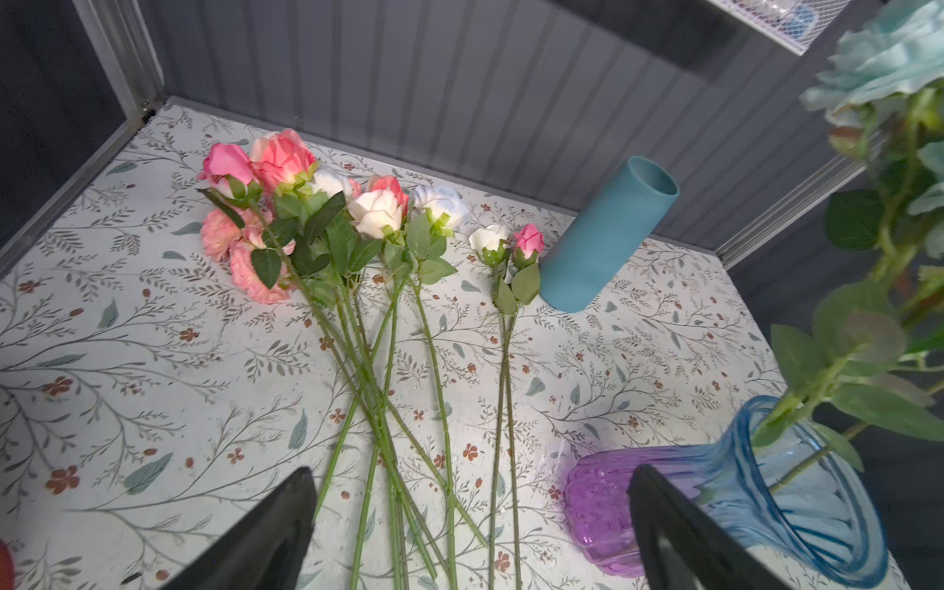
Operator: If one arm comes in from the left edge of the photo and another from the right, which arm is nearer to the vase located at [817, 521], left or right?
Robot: right
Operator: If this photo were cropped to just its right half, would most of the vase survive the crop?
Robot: yes
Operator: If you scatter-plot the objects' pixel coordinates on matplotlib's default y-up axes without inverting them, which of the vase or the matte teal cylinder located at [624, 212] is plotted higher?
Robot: the vase
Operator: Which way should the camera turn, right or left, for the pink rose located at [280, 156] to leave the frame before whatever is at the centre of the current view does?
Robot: right
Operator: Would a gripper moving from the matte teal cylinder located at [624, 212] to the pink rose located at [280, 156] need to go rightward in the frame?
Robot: no
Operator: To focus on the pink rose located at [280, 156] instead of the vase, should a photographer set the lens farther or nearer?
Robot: farther
